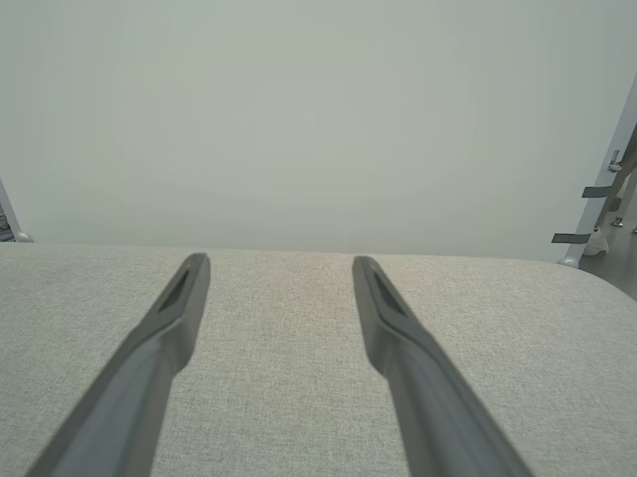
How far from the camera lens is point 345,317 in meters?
0.364

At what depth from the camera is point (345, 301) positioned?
39.0cm

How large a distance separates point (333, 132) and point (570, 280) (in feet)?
1.304

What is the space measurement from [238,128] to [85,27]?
30.8 cm

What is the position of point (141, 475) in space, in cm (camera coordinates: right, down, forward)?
(-3.1, 4.2, 6.0)

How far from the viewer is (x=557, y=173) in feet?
2.198

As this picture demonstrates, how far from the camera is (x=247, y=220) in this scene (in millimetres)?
722

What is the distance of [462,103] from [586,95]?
187 millimetres

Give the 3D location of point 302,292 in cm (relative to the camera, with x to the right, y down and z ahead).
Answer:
(-1.9, 6.0, 39.8)

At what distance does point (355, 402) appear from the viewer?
0.917 feet

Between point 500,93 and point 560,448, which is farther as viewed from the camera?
point 500,93

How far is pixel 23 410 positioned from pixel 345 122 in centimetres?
57.3

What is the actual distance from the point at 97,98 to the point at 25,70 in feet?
0.480

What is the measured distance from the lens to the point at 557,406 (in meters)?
0.295

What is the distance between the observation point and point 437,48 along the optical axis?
1.868 ft

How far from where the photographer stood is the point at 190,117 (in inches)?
24.38

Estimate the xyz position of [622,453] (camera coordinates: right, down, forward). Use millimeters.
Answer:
(207, 147, 266)

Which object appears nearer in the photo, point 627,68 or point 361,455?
point 361,455

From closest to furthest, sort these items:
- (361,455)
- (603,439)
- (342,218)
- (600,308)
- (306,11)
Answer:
(361,455) < (603,439) < (600,308) < (306,11) < (342,218)

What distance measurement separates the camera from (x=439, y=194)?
2.265 ft

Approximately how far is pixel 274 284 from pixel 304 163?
0.316m

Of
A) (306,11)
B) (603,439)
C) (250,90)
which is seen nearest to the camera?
(603,439)
